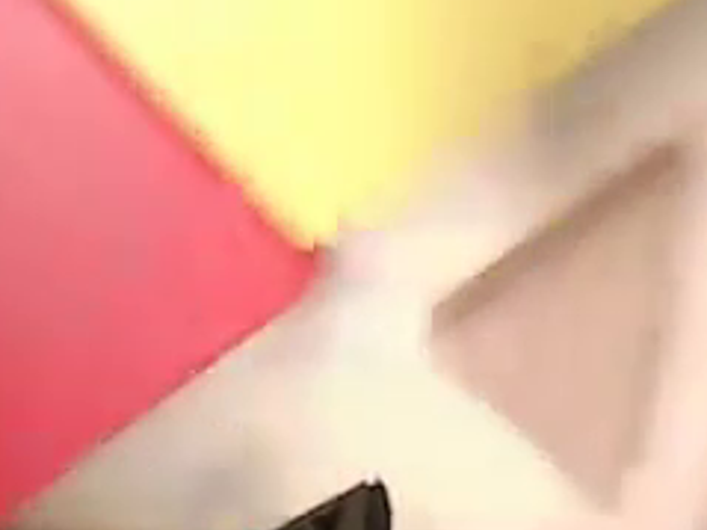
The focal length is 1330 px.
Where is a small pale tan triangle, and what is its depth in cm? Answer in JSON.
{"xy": [554, 333], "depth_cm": 15.5}
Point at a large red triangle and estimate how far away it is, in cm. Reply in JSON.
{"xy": [54, 253], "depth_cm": 13.9}
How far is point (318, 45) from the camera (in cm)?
12.7
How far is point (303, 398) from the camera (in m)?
0.161
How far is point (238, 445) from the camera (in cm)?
16.4
